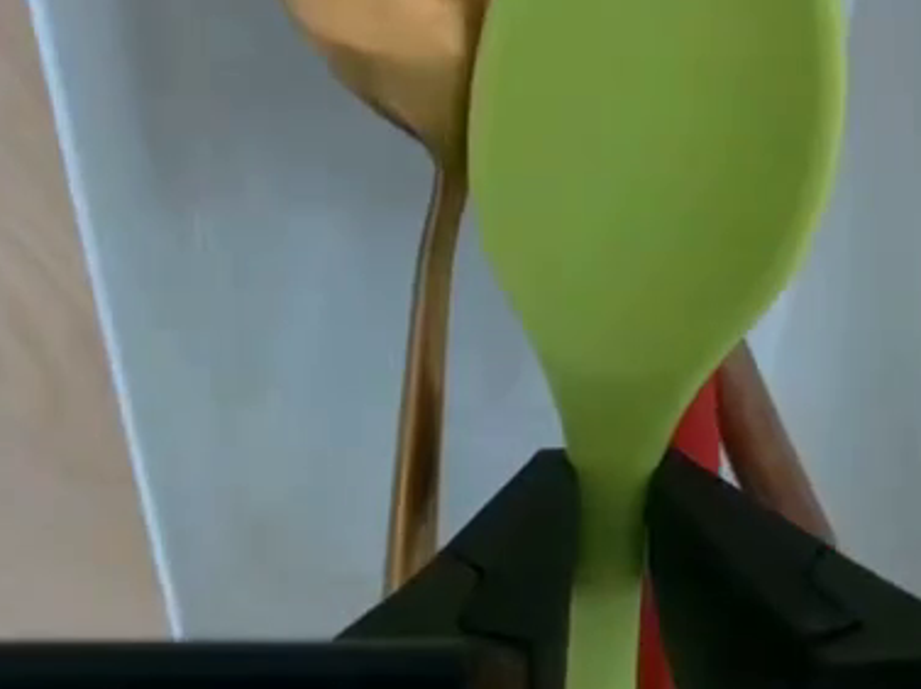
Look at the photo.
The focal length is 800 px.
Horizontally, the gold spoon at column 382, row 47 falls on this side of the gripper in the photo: left
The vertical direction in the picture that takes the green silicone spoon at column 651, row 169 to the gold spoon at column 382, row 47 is up.
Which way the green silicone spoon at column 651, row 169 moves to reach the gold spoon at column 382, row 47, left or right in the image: left.
